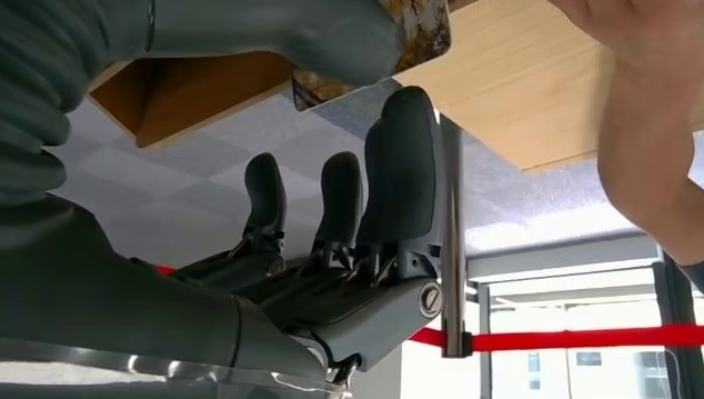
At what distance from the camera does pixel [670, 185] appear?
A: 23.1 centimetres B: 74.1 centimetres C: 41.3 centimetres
C
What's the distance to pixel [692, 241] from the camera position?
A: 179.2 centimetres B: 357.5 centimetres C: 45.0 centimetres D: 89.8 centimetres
C
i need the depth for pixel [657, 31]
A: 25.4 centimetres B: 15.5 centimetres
A
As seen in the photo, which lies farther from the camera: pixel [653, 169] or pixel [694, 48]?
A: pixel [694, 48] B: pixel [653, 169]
B
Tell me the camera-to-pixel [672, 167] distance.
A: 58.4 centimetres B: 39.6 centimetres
B
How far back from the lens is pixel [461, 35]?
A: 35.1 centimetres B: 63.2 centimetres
A
